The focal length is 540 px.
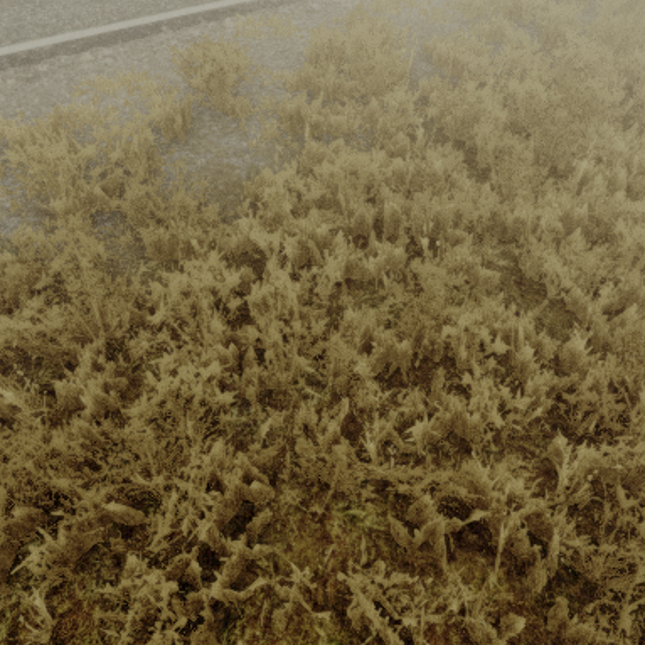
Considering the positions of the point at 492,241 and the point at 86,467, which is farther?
the point at 492,241

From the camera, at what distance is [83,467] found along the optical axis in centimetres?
340

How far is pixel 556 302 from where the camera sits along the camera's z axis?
4.24 m

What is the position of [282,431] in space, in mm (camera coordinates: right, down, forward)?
(-240, 661, 3605)

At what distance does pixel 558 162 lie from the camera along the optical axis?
5.18 m

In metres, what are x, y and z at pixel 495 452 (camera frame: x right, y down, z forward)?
(1.10, 0.79, 3.49)

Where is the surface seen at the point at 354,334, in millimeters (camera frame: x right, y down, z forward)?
(237, 58, 3848)

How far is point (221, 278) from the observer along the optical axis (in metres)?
3.97

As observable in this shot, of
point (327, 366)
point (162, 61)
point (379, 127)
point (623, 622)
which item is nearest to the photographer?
point (623, 622)

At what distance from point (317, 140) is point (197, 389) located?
9.46 ft

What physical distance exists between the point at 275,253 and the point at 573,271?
2360 millimetres

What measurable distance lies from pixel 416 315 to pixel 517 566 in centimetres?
153

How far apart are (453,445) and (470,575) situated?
72 cm

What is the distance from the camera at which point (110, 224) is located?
4628 millimetres

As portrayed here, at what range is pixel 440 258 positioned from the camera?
4.42 m

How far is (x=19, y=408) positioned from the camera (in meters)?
3.69

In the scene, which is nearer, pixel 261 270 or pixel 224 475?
pixel 224 475

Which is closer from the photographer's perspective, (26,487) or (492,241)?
(26,487)

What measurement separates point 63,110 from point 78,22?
2.04 meters

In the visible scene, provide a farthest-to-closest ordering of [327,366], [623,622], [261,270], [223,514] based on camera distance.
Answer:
[261,270] → [327,366] → [223,514] → [623,622]

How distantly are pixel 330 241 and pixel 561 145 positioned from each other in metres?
2.71

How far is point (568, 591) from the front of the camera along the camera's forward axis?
3016mm

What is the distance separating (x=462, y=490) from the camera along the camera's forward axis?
2.88 meters
